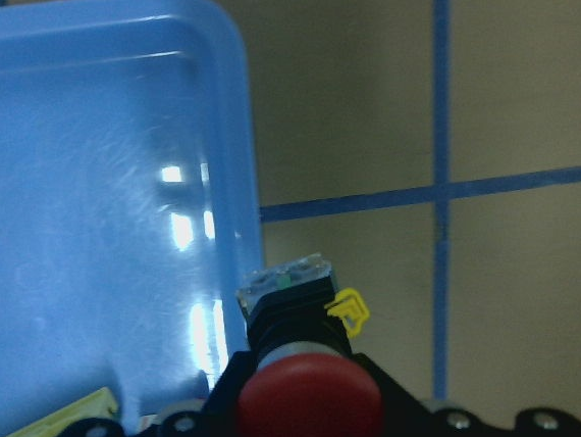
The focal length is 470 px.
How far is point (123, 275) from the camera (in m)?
0.27
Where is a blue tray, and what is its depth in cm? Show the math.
Pixel: (97, 240)
Endpoints: (71, 0), (100, 386)
Size in pixels = √((100 − 71)² + (386 − 0)²) = 387 px
Actual size ≈ 21.2 cm
Distance = focal length × actual size ÷ size in pixels = 470 × 21.2 ÷ 387 = 25.7 cm
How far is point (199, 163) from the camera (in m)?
0.27
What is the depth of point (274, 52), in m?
0.26
